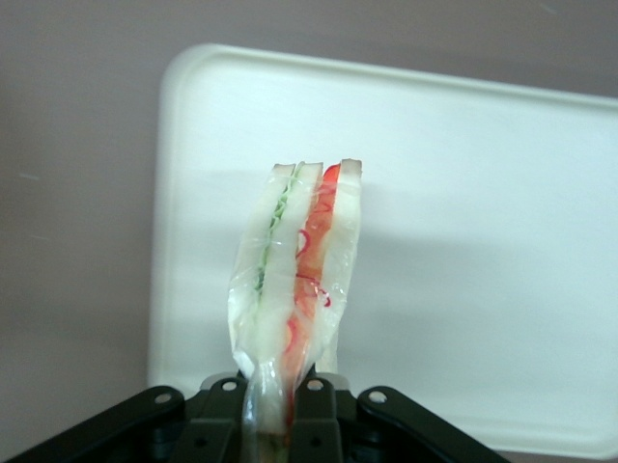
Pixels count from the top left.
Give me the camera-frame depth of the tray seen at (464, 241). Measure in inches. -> roughly 10.6 inches
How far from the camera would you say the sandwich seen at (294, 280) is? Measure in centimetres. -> roughly 13.6 centimetres
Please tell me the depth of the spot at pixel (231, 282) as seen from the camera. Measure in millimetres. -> roughly 142 millimetres
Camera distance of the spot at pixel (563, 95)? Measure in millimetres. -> roughly 254 millimetres
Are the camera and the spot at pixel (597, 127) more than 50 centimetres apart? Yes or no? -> no
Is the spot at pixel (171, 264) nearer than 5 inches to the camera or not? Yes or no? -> no
